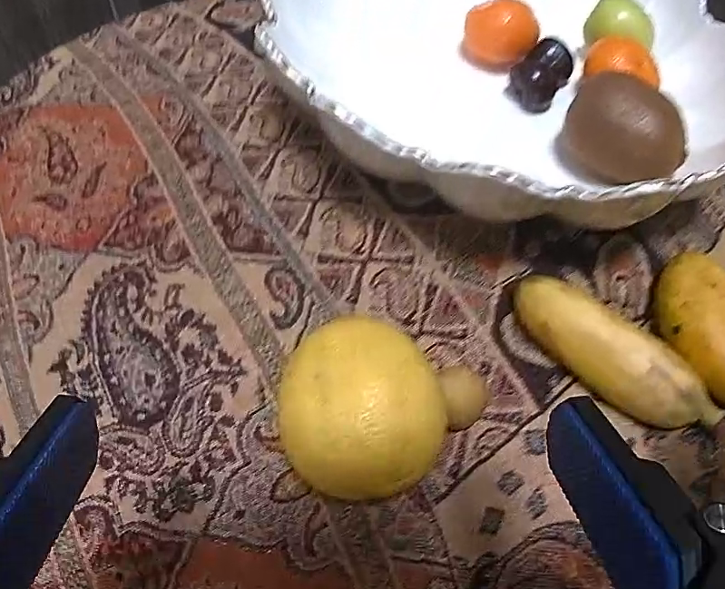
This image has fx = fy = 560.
- Depth of the spot at [324, 157] from the viewer, in centimetres? Answer in JSON.
- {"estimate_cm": 28}
- Nearer to camera: the spot at [338, 184], or the spot at [279, 558]? Answer in JSON.
- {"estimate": "spot at [279, 558]"}
- Where along the depth axis is the spot at [538, 396], counting from the camera, in centimetres? Answer in JSON.
- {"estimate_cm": 21}
